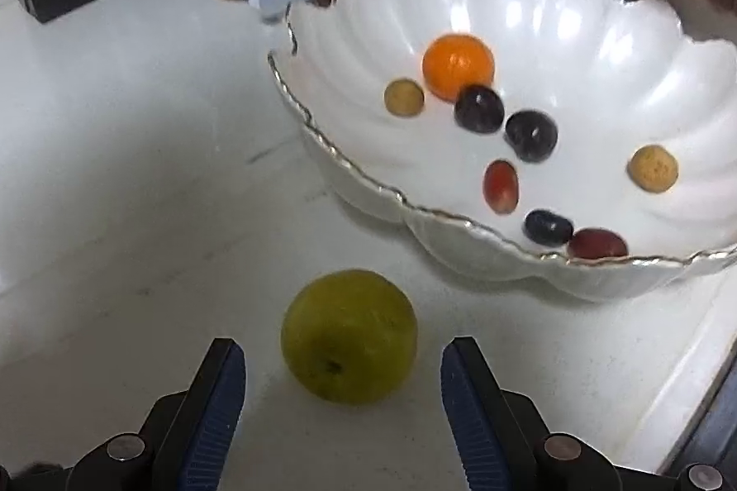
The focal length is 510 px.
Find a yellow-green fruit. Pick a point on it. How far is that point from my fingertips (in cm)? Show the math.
Where the fingertips would meet: at (347, 352), depth ≈ 12.9 cm
Yellow-green fruit: at (351, 328), depth ≈ 16.1 cm
Ahead = object depth − fingertip depth = 16.1 − 12.9 = 3.2 cm
Right of the fingertips ≈ 0.2 cm
Down from the fingertips ≈ 0.1 cm
Total distance = √(ahead² + right² + down²) = √(3.2² + 0.2² + 0.1²) = 3.2 cm
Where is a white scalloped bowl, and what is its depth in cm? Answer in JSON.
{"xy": [617, 74], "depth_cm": 30.6}
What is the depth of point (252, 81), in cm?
35.0
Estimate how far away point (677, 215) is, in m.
0.223
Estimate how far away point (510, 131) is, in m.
0.262
